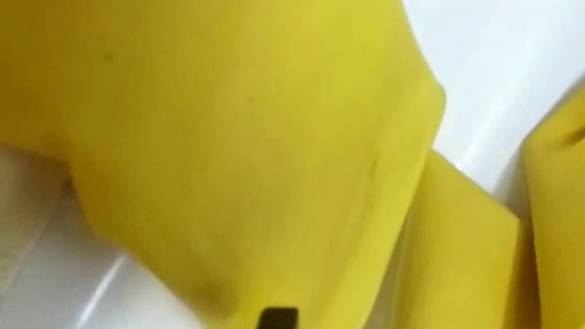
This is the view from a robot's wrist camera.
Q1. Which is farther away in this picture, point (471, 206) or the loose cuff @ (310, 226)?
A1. Point (471, 206) sits farther back.

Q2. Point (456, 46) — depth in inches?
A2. 13.1 inches from the camera.

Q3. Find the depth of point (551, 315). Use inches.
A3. Around 11.6 inches.

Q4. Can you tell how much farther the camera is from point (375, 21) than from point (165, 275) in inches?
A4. Roughly 1.4 inches farther from the camera.

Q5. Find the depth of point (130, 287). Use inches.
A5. About 8.2 inches from the camera.

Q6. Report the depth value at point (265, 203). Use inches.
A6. Estimated at 7.5 inches.

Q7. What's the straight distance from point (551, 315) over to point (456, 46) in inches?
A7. approx 4.7 inches

